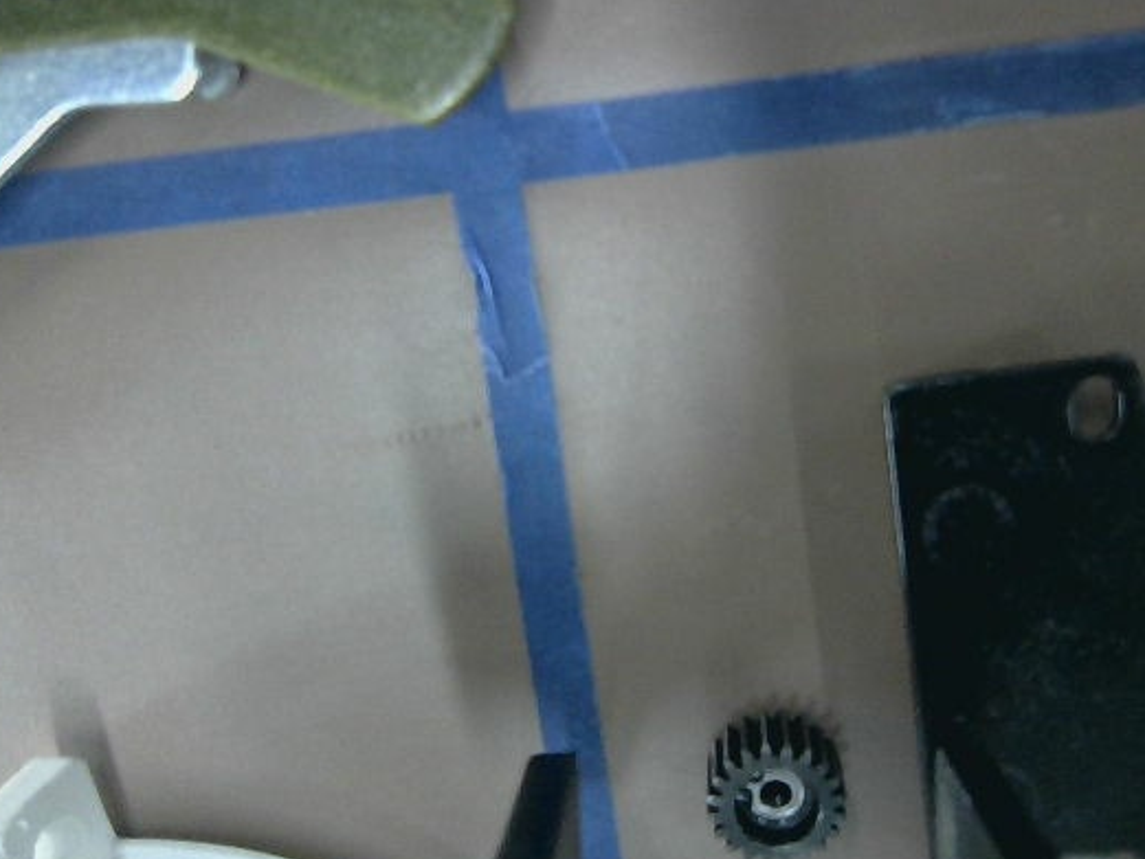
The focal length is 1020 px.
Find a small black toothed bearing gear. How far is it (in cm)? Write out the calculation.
Location: (774, 765)
Edges: (708, 786), (845, 786)
Apparent size = 845 - 708 = 137 px
Physical size ≈ 2.4 cm
Distance = focal length · physical size / apparent size = 1020 · 2.4 / 137 = 17.9 cm
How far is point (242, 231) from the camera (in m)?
0.16
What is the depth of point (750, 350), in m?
0.17
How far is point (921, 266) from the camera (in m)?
0.16
